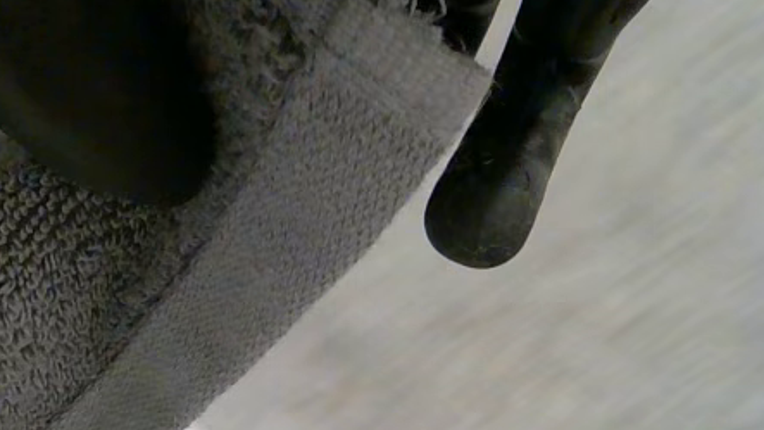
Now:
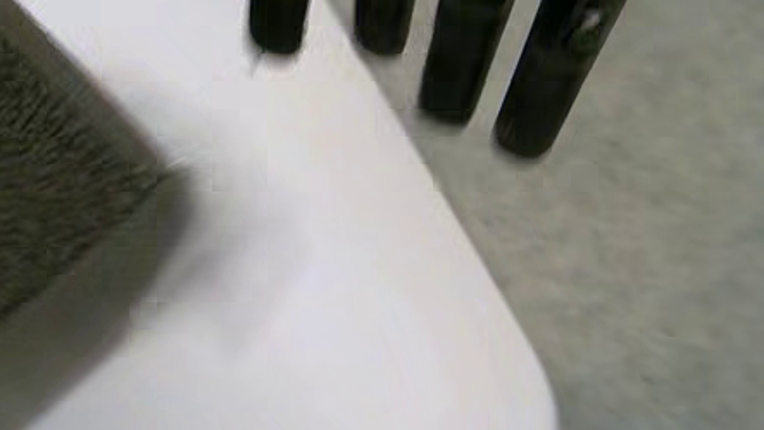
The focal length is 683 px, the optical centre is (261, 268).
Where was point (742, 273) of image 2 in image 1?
out of view
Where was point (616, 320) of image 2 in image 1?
out of view
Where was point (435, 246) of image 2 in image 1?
out of view
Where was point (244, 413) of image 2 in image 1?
out of view
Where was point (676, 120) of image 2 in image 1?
[434, 409]
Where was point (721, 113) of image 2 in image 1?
[462, 399]
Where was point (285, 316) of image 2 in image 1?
out of view
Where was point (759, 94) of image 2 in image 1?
[482, 382]
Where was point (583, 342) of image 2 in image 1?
out of view
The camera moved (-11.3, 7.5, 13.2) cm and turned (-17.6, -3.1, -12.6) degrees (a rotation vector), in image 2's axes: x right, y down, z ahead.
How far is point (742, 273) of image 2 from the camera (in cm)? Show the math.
In image 1: out of view, so can't triangulate
Depth ≈ 48.2 cm
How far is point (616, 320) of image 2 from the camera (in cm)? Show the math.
In image 1: out of view, so can't triangulate
Depth ≈ 53.0 cm
